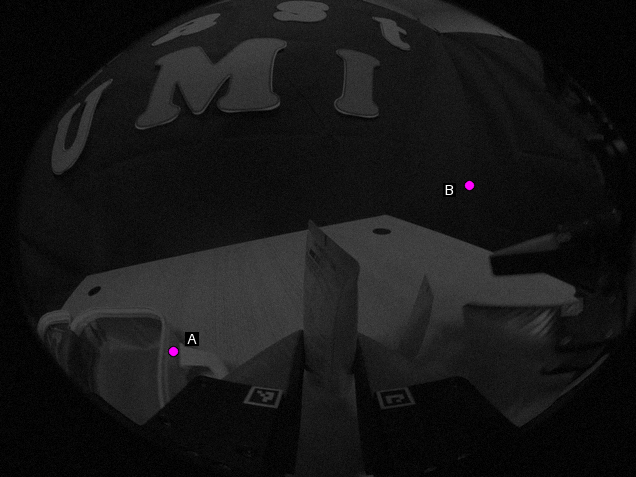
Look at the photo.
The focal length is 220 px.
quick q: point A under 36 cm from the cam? yes
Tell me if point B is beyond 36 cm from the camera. yes
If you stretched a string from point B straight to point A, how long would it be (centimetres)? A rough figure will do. 114 cm
